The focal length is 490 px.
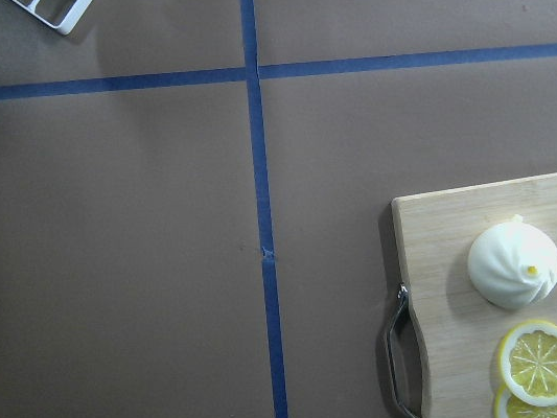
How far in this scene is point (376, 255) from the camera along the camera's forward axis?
36.0 centimetres

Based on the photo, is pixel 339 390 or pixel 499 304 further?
pixel 339 390

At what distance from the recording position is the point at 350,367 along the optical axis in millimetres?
361

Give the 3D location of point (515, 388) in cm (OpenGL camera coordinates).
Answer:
(16.8, -12.7, -34.1)

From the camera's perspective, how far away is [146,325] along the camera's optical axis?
359 millimetres

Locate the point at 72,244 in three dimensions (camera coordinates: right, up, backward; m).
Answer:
(-0.150, -0.026, -0.358)

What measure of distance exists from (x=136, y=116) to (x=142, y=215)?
73mm

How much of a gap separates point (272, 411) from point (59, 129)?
26.0cm

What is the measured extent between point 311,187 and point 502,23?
0.187 meters

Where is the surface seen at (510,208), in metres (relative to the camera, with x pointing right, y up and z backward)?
(0.168, 0.000, -0.350)

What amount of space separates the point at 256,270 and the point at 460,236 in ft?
0.493

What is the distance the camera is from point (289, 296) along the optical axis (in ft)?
1.181

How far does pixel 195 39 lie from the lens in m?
0.358

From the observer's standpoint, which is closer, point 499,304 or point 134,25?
point 499,304

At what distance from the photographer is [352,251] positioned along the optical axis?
0.360m

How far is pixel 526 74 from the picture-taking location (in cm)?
35.9

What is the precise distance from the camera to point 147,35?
35.8 centimetres

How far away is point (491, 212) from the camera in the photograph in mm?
350

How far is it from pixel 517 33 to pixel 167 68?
10.28 inches

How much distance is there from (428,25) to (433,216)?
14.2 centimetres
